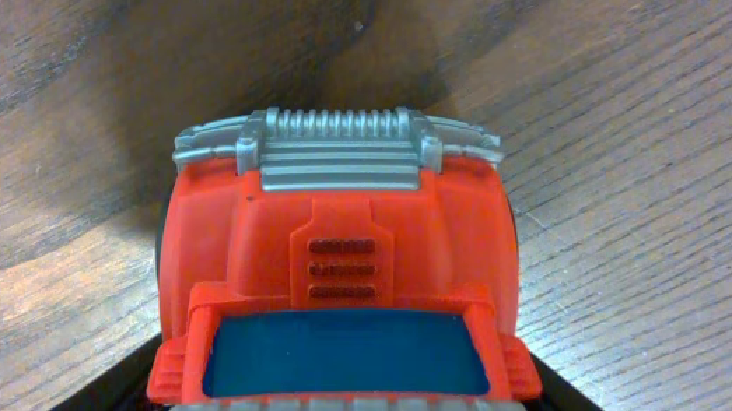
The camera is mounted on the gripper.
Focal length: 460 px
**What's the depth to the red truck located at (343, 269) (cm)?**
That's 6.7 cm.

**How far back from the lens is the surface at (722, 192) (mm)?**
About 112 mm.

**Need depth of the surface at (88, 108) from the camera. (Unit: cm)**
Approximately 9.1 cm.

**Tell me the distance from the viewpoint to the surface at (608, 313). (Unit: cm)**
Somewhere near 12.4 cm.

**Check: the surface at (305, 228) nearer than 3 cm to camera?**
Nope

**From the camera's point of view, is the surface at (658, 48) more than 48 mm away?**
Yep

